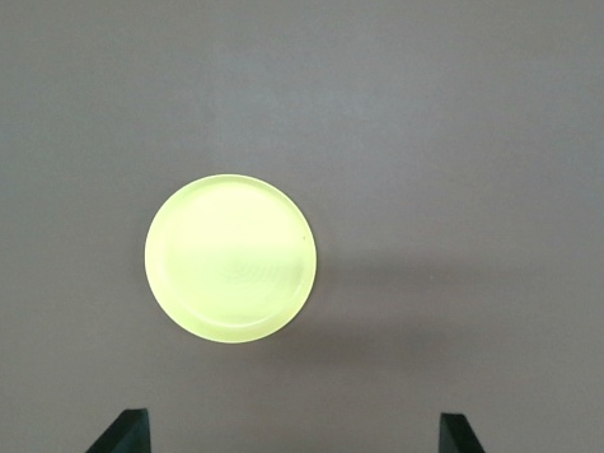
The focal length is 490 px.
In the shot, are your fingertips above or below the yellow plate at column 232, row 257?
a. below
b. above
a.
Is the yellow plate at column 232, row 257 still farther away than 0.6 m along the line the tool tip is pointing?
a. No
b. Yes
a.
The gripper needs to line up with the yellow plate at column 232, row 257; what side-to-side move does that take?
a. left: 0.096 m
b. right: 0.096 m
a.
